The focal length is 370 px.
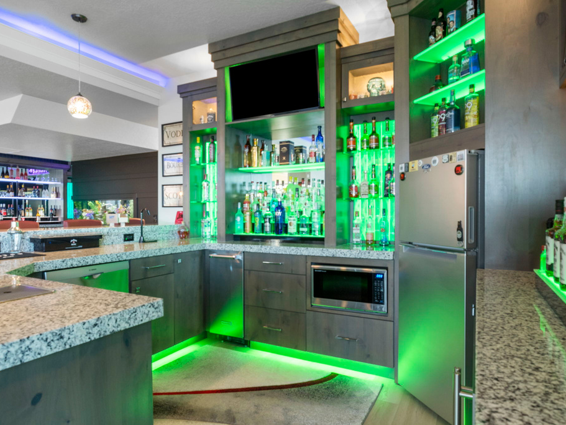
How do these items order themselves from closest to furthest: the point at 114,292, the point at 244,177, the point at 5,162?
1. the point at 114,292
2. the point at 244,177
3. the point at 5,162

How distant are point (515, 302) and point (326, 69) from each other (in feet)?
7.44

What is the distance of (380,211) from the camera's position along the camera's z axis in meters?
3.05

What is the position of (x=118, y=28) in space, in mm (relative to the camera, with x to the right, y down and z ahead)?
(-1441, -1603, 3188)

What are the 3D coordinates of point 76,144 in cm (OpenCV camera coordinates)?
(-353, -117, 623)

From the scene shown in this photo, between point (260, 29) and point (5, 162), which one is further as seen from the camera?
point (5, 162)

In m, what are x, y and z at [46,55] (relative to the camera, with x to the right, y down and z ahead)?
(-2.33, -1.55, 3.58)

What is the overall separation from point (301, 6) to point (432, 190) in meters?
1.79

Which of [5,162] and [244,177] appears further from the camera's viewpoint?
[5,162]

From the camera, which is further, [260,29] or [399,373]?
[260,29]

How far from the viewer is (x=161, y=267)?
9.19 feet

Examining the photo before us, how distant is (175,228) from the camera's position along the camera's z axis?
3812mm

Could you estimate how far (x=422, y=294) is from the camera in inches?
88.3

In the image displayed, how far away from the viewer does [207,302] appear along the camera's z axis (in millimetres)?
3209

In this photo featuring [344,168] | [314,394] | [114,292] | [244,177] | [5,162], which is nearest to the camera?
[114,292]

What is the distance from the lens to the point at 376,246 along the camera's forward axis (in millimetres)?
2833

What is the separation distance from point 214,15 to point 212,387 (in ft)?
9.30

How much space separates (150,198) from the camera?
748 cm

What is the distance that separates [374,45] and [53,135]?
500cm

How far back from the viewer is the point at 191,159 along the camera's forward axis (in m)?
3.81

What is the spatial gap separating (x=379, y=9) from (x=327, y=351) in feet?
9.32

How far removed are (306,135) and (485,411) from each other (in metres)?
3.15

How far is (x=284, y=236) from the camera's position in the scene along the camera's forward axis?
342 cm
